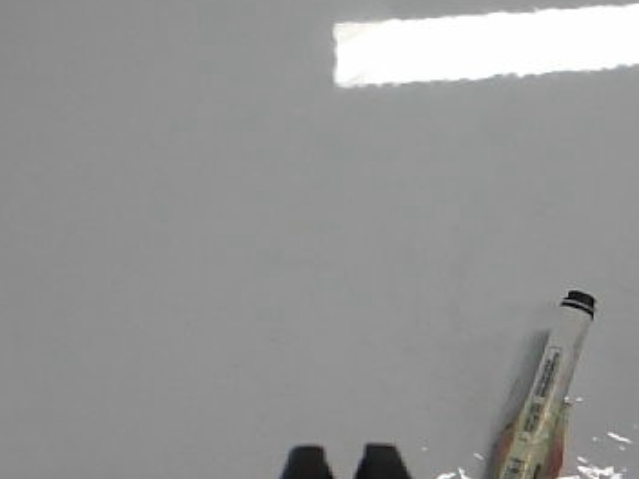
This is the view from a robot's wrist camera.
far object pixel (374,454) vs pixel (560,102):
pixel (560,102)
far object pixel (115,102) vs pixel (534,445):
pixel (115,102)
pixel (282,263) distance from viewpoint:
42 centimetres
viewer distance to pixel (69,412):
40 centimetres
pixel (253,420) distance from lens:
40 centimetres
